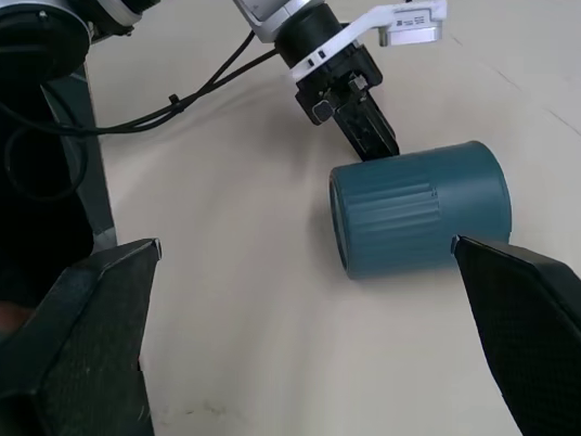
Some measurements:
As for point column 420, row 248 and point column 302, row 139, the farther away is point column 302, row 139.
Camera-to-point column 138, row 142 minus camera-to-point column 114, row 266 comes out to 0.287 m.
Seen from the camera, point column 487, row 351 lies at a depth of 0.088 m.
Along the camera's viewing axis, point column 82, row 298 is 0.067 m out.
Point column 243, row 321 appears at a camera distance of 0.257 m.
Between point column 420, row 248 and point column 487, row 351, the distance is 0.145 m.
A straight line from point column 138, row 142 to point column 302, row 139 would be 0.142 m long.
